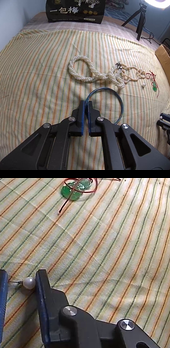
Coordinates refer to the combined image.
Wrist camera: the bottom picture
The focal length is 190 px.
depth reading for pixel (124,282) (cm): 14.1
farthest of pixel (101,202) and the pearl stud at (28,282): pixel (101,202)
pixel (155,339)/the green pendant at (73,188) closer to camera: pixel (155,339)
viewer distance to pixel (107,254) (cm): 14.5
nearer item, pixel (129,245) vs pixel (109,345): pixel (109,345)
